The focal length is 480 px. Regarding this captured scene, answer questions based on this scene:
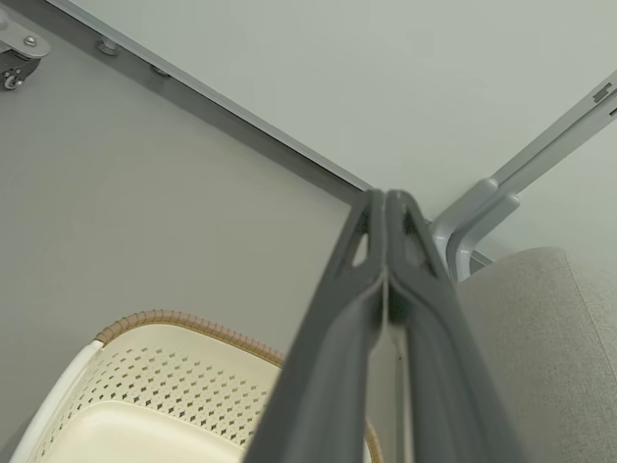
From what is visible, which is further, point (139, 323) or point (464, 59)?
point (464, 59)

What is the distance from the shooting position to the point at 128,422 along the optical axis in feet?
1.733

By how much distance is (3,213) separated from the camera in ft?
1.943

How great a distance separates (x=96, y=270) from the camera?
2.022 feet

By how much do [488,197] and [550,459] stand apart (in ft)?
1.675

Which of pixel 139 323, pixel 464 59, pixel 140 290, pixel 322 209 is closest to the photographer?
pixel 139 323

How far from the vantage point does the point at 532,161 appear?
0.838m

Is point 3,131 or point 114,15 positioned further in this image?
point 114,15

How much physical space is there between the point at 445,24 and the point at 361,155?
27.8 centimetres

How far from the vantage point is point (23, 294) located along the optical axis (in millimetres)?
557

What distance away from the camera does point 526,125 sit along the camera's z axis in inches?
30.95

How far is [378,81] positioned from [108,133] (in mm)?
418

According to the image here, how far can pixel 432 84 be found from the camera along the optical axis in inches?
29.59

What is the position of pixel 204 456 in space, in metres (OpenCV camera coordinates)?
(-0.108, 0.239, 0.554)

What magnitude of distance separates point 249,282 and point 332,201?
0.286m

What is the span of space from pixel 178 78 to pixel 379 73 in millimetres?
329

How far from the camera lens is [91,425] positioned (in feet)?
1.678

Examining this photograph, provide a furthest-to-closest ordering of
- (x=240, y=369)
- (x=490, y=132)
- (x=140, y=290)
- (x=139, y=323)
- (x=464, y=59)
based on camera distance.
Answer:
(x=490, y=132)
(x=464, y=59)
(x=140, y=290)
(x=240, y=369)
(x=139, y=323)

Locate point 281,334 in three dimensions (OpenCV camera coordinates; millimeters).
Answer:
(-36, 143, 709)

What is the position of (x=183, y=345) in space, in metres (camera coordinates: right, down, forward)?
(-0.113, 0.104, 0.476)

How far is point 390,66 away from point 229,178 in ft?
1.068

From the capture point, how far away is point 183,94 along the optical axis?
2.888ft
